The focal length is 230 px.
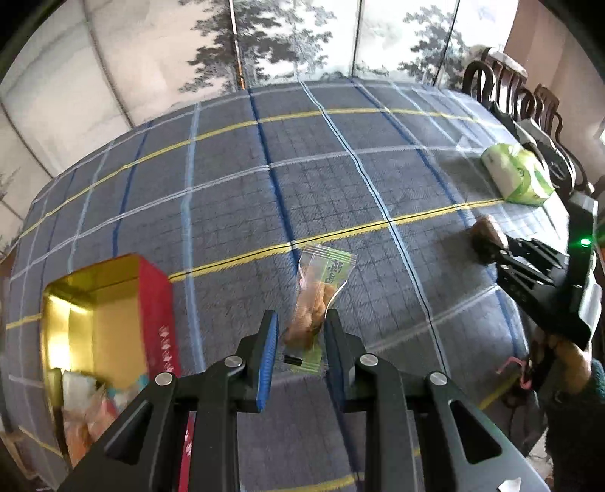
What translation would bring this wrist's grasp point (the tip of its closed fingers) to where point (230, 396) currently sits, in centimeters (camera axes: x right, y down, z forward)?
(-2.1, 0.8, -7.1)

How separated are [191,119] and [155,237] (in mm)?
242

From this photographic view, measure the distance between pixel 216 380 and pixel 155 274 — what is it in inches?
5.88

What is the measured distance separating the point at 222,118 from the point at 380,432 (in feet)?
1.339

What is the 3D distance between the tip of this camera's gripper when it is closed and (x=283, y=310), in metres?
0.061

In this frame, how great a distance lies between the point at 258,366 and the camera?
71mm

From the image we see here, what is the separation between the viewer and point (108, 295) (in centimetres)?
18.9

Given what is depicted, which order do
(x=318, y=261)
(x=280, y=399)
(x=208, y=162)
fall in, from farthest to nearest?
(x=208, y=162) → (x=280, y=399) → (x=318, y=261)

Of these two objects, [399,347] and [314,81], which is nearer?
[399,347]

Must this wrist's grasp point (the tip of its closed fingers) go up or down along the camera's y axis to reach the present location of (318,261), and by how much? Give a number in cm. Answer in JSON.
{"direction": "up", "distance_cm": 3.2}

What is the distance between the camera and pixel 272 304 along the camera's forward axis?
191mm

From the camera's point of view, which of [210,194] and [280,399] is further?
[210,194]

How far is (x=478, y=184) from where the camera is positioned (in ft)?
0.851

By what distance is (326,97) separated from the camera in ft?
1.117

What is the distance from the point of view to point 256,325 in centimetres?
18.4

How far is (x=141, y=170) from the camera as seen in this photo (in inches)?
10.64

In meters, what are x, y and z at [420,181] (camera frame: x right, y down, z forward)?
(0.149, -0.094, 0.253)

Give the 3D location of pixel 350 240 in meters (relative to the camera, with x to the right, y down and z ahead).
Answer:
(0.047, -0.016, 0.218)

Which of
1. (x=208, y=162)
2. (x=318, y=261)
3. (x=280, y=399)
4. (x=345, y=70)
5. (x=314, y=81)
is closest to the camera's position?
(x=318, y=261)

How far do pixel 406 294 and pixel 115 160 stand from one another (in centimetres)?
48.6

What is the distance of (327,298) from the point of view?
0.119 meters

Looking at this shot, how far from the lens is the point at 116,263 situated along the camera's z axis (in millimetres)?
161

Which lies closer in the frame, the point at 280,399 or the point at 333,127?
the point at 280,399

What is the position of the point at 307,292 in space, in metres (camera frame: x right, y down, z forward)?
(0.003, 0.018, 0.120)

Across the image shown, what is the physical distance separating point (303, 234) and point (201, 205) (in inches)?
4.71

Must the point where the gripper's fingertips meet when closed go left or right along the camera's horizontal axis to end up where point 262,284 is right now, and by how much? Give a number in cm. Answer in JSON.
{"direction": "left", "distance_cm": 3.4}

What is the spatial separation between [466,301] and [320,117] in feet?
1.031
